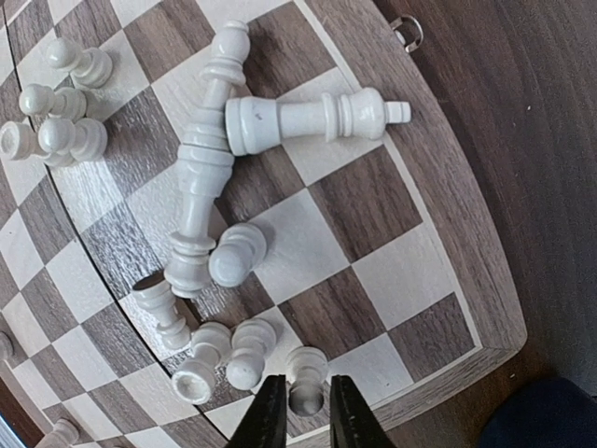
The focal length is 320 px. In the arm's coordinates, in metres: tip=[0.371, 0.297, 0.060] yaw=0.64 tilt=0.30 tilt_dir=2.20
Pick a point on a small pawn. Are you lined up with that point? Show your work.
Small pawn: pixel (254, 340)
Where the gripper would land: (308, 391)
Error right in the image ~ -0.018 m
Error up in the image ~ 0.014 m
Image right, in the arm's axes = (cos(yaw), sin(yaw)) = (cos(0.64), sin(0.64)) = (0.802, 0.597)
Image up, in the arm's axes = (-sin(yaw), cos(yaw)) = (-0.597, 0.802)
Move = error right * image right + error up * image up = -0.018 * (0.802, 0.597) + 0.014 * (-0.597, 0.802) = (-0.023, 0.000) m
Goal = tip + move = (0.371, 0.297) + (-0.023, 0.000) = (0.348, 0.297) m
Length of the move = sqrt((-0.023)**2 + 0.000**2) = 0.023 m
Lined up (within 0.02 m)? 0.023 >= 0.02, so no
